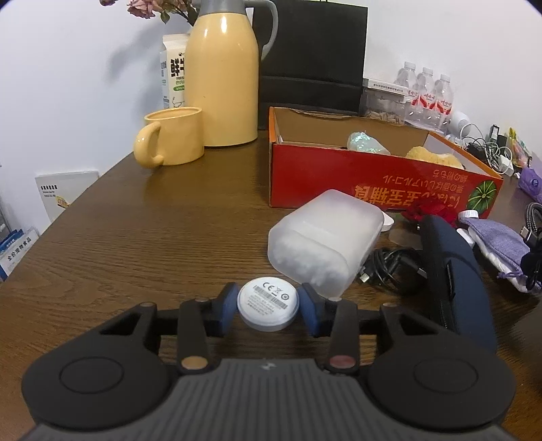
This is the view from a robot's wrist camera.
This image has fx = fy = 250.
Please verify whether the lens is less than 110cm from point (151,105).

Yep

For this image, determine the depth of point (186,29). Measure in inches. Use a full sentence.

Point (186,29) sits 19.8in from the camera.

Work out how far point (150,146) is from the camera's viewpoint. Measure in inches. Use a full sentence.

Measured from the camera, point (150,146) is 12.4in away.

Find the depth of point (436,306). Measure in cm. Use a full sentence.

Point (436,306) is at a depth of 12.3cm.

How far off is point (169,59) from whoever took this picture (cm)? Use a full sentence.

Along the camera's viewing axis, point (169,59) is 40.5cm out.

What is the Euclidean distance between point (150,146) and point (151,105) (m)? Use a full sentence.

The distance separating point (150,146) and point (151,105) is roughly 0.437m.

